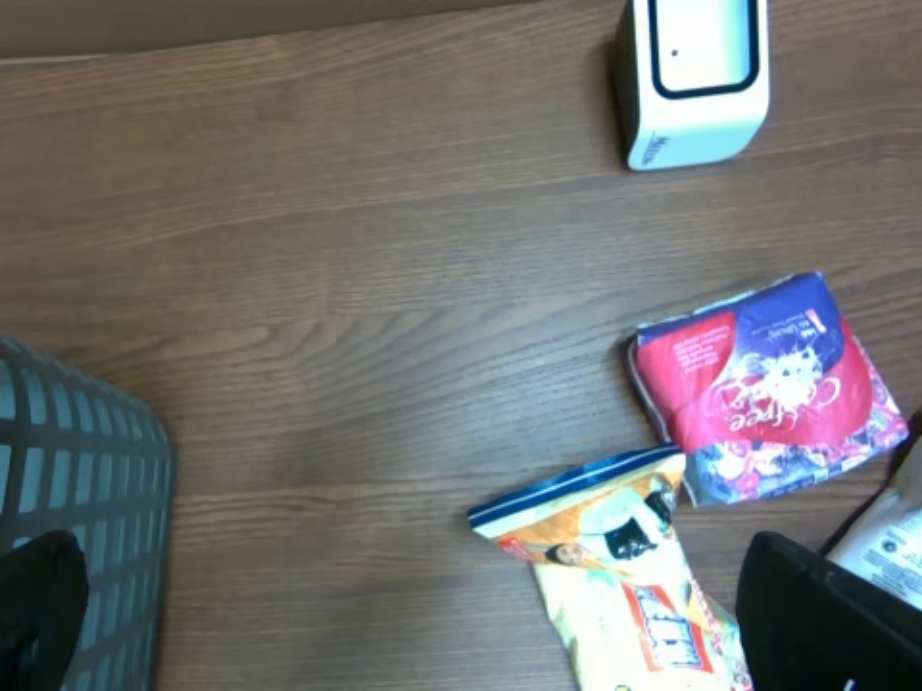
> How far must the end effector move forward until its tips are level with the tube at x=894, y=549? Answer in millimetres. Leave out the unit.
226
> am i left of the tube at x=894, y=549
yes
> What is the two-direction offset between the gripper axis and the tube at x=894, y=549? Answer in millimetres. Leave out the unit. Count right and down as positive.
(313, 216)
